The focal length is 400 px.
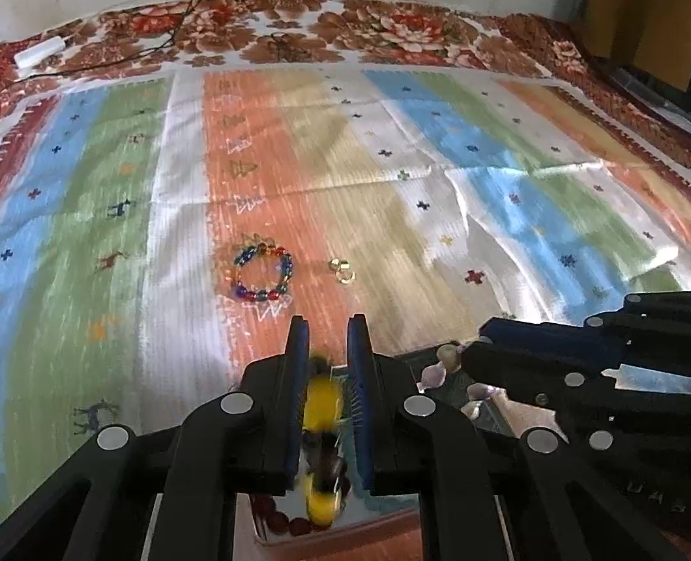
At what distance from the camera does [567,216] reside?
46.4 cm

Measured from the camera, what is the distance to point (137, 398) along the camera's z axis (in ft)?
0.800

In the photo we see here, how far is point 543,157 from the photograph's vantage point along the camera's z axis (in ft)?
1.869

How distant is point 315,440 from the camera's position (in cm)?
11.3

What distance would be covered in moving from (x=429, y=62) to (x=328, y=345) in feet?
2.667

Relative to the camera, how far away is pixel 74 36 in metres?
0.710

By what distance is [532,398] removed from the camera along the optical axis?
12.2 cm

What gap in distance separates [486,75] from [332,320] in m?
0.813

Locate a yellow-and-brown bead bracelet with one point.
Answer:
(321, 402)

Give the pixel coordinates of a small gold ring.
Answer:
(342, 274)

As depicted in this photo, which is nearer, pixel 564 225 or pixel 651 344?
pixel 651 344

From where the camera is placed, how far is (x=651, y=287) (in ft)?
1.260

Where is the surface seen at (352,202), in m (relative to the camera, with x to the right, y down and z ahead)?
(0.008, -0.084, 0.430)

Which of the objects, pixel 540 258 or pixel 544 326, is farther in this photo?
pixel 540 258

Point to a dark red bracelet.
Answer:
(281, 519)

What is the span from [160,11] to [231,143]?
67.8cm

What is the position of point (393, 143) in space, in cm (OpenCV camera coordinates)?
(6.8, -18.9, 53.0)

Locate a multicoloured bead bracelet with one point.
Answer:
(263, 273)

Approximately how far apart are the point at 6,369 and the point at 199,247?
215mm

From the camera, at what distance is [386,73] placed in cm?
74.5

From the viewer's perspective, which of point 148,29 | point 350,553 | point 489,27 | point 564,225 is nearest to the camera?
point 350,553

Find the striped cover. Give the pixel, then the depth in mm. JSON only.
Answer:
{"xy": [60, 258], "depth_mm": 321}
